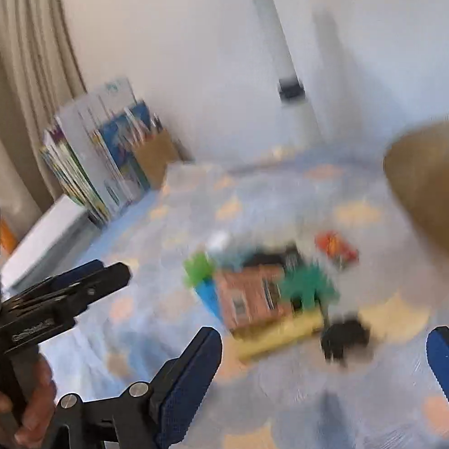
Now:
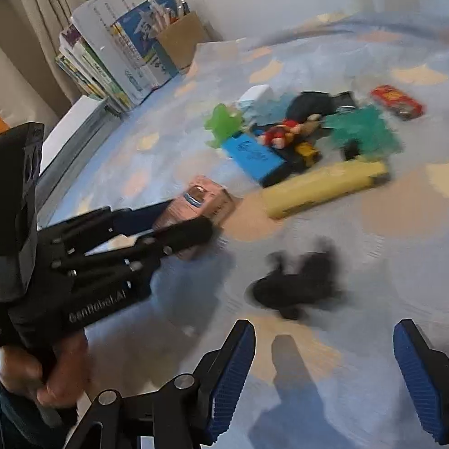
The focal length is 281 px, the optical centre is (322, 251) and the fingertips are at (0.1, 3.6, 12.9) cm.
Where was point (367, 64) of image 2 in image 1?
[314, 205]
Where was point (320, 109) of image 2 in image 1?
[273, 261]
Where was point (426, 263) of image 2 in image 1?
[357, 395]
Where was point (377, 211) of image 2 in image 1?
[319, 356]
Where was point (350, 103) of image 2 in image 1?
[297, 257]
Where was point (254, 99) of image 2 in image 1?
[220, 249]
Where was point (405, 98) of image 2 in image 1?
[343, 247]
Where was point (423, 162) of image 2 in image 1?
[357, 307]
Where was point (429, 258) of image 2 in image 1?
[360, 390]
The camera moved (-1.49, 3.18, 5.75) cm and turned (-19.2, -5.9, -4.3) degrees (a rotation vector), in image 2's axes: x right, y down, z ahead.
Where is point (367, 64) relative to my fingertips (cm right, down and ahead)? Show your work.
Match in image 1: (314, 205)
Lens distortion: too large to triangulate
Depth ≈ 24.0 cm
Right of the camera ≈ 4.7 cm
Down from the camera ≈ -19.2 cm
From the fingertips = (right, down, depth) - fingertips = (4.7, -19.2, 24.0) - (0.1, 3.6, 12.9) = (4.6, -22.8, 11.1) cm
Would closing now pinch that exact spot? no
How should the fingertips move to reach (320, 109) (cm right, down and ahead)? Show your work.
Match in image 1: (273, 261)
Lens distortion: too large to triangulate
Depth ≈ 19.0 cm
Right of the camera ≈ -0.2 cm
Down from the camera ≈ -10.5 cm
From the fingertips = (right, down, depth) - fingertips = (-0.2, -10.5, 19.0) - (0.1, 3.6, 12.9) = (-0.3, -14.1, 6.1) cm
Would closing now pinch that exact spot? no
